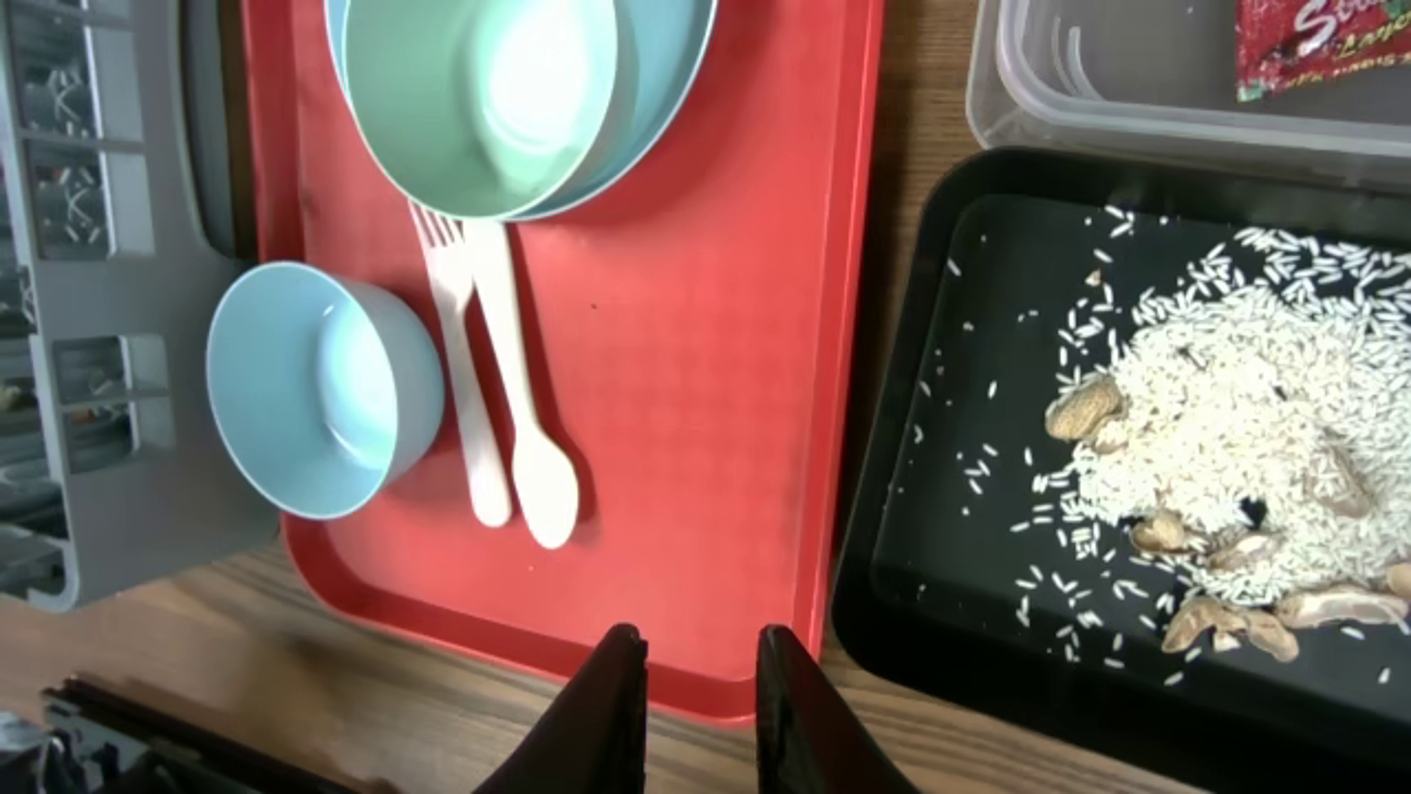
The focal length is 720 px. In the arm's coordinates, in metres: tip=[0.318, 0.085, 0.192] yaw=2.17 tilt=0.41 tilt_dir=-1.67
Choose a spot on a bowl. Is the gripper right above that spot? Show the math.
Bowl: at (325, 387)
Spot straight below the gripper: (862, 403)
Error right in the image ≈ -0.279 m
Error up in the image ≈ -0.009 m (as if seen from straight overhead; perspective puts the point's pixel above the landing spot)
Image right, in the arm's axes = (cos(yaw), sin(yaw)) = (cos(2.17), sin(2.17)) = (-0.564, 0.826)
Image up, in the arm's axes = (-sin(yaw), cos(yaw)) = (-0.826, -0.564)
Move = error right * image right + error up * image up = -0.279 * (-0.564, 0.826) + (-0.009) * (-0.826, -0.564) = (0.165, -0.225) m
New position = tip + move = (0.318, 0.085) + (0.165, -0.225) = (0.483, -0.140) m
Length of the move = sqrt(0.165^2 + (-0.225)^2) = 0.279 m
Lined up (within 0.02 m)? 0.279 >= 0.02, so no
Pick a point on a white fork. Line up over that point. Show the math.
White fork: at (453, 283)
Spot straight below the gripper: (862, 403)
Error right in the image ≈ -0.188 m
Error up in the image ≈ 0.046 m
Image right, in the arm's axes = (cos(yaw), sin(yaw)) = (cos(2.17), sin(2.17)) = (-0.564, 0.826)
Image up, in the arm's axes = (-sin(yaw), cos(yaw)) = (-0.826, -0.564)
Move = error right * image right + error up * image up = -0.188 * (-0.564, 0.826) + 0.046 * (-0.826, -0.564) = (0.068, -0.181) m
New position = tip + move = (0.318, 0.085) + (0.068, -0.181) = (0.386, -0.096) m
Length of the move = sqrt(0.068^2 + (-0.181)^2) = 0.193 m
Already lined up (within 0.02 m)? 0.193 >= 0.02, so no
